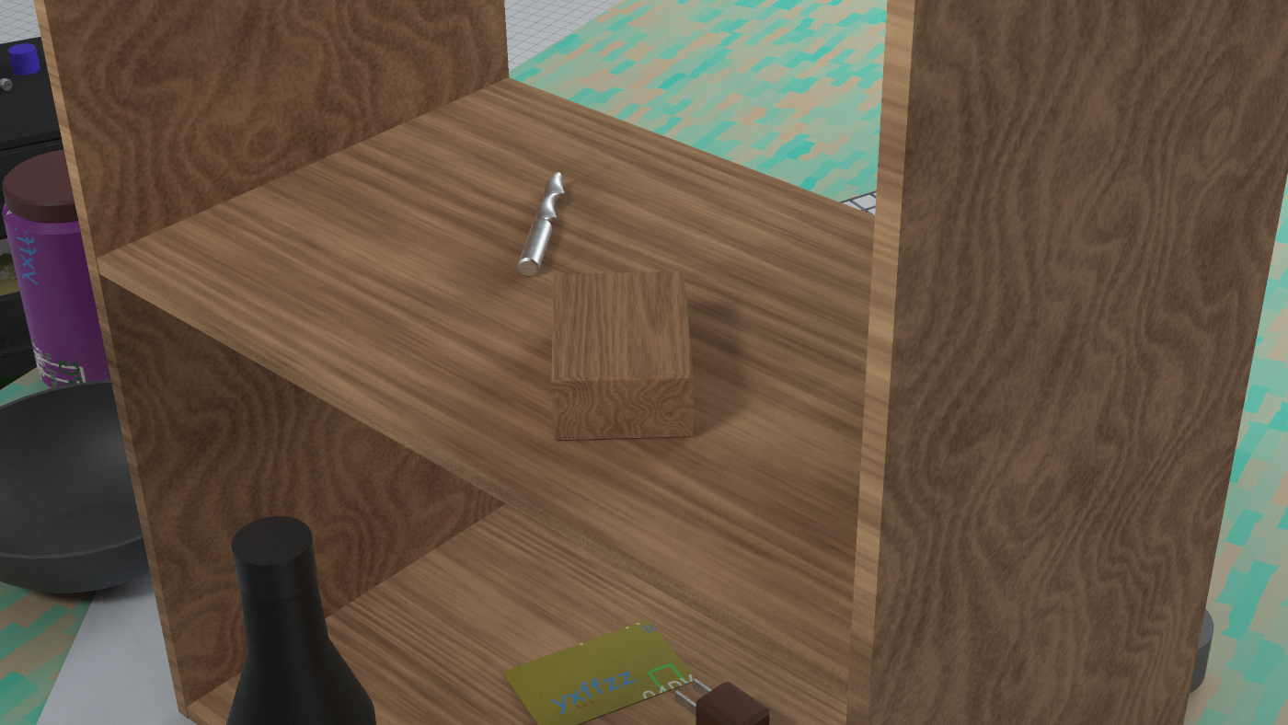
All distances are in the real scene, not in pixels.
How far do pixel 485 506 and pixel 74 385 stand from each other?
0.858 ft

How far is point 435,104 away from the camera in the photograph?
0.929 metres

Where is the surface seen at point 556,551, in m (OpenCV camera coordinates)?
(-0.050, 0.107, 1.051)

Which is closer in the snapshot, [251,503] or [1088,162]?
[1088,162]

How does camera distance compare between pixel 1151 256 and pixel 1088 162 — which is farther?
pixel 1151 256

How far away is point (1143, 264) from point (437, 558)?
1.763ft

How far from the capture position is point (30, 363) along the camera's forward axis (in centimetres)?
217.8

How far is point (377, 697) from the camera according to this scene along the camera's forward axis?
0.952 meters

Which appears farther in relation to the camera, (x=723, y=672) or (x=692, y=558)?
(x=723, y=672)

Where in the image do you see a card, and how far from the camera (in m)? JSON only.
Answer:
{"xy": [599, 676], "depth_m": 0.961}

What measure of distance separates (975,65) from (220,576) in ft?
1.873

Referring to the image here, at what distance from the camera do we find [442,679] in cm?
96.3

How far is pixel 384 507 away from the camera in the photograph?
100.9 centimetres

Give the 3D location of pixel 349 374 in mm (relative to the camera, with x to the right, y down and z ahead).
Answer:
(-115, 5, 725)

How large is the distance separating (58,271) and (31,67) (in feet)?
4.268

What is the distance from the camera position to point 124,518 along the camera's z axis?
109.0cm

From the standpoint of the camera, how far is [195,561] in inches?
36.10

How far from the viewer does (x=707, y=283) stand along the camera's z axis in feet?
2.559
